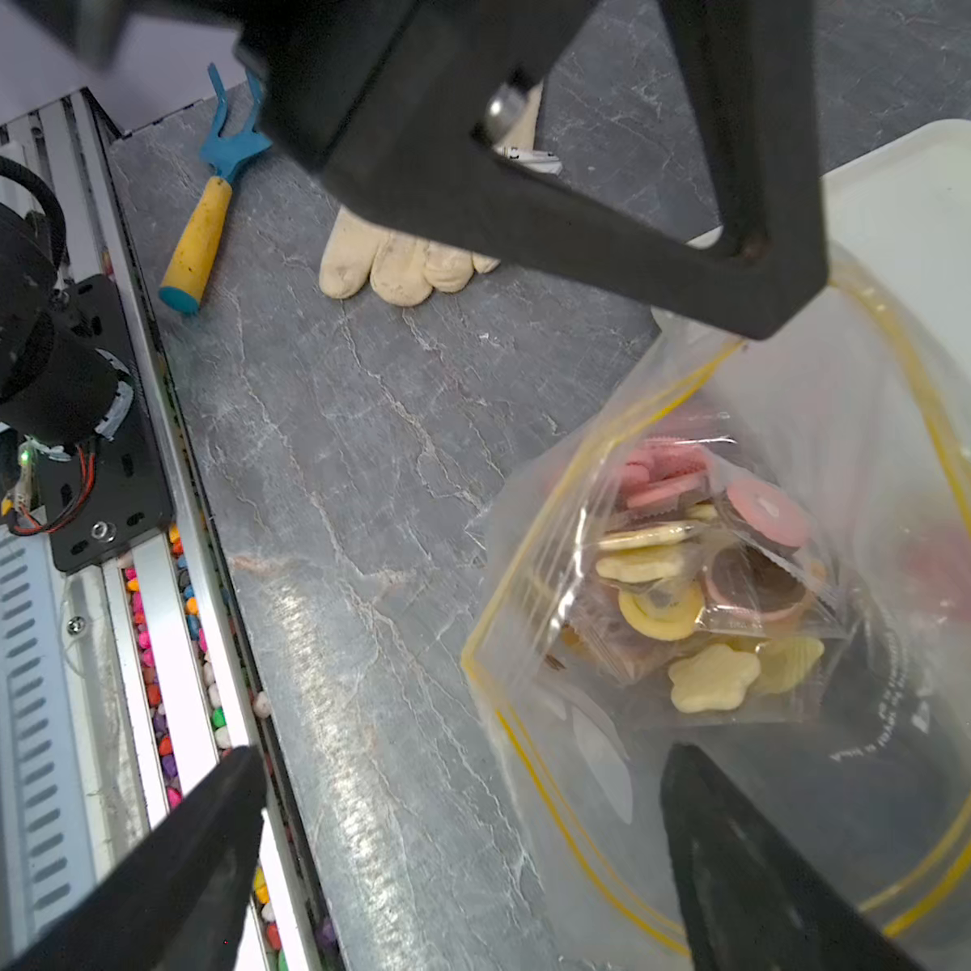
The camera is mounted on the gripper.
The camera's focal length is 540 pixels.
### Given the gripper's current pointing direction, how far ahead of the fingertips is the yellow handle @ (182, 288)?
31.0 cm

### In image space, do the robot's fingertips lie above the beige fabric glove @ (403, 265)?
no

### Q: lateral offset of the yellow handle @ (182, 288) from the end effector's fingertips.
left by 18.6 cm

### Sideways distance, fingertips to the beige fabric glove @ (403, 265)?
left by 3.9 cm

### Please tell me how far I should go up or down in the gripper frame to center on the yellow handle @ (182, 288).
up by 2.9 cm

